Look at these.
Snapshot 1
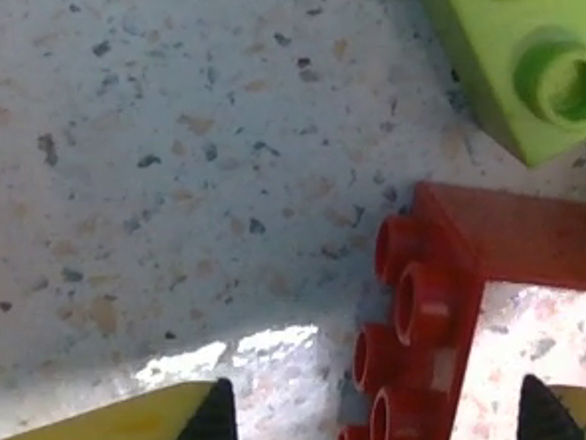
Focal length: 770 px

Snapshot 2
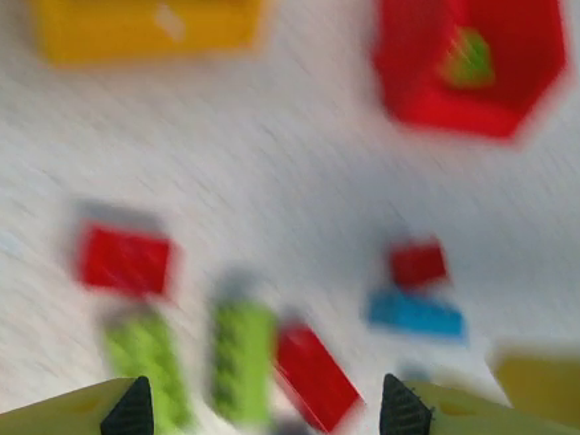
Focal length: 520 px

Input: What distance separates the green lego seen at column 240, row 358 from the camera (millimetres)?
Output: 270
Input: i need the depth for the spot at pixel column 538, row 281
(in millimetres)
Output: 455
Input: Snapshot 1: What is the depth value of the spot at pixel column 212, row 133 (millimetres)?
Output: 104
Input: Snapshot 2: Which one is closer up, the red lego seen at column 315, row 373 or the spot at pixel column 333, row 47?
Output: red lego seen at column 315, row 373
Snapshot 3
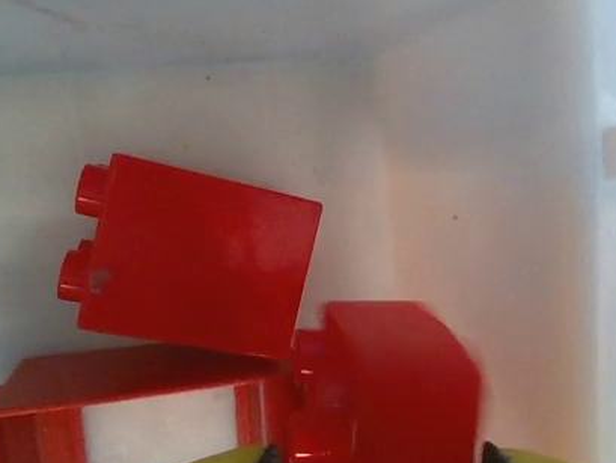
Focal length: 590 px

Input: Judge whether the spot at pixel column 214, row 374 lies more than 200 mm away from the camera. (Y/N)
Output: N
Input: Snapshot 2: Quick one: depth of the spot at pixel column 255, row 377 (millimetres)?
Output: 273
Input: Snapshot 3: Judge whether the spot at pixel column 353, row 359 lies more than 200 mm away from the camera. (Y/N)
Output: N
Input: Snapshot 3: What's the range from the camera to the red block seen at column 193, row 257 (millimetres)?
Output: 110
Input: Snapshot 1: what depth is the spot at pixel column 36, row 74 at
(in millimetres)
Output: 100
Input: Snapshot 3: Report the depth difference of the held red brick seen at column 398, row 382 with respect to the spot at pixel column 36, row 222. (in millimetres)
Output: -46
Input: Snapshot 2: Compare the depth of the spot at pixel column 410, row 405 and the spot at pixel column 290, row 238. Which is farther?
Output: spot at pixel column 290, row 238
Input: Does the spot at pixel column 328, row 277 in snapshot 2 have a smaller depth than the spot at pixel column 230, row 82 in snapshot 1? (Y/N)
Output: N
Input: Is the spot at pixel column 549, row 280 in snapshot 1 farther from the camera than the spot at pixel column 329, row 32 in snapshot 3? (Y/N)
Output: N
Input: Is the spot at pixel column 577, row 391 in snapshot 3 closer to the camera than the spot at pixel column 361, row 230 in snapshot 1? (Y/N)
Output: Y
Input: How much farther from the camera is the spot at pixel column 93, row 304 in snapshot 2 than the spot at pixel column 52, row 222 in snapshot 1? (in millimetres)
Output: 156
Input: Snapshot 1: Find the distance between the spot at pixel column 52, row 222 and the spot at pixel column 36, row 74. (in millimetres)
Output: 20
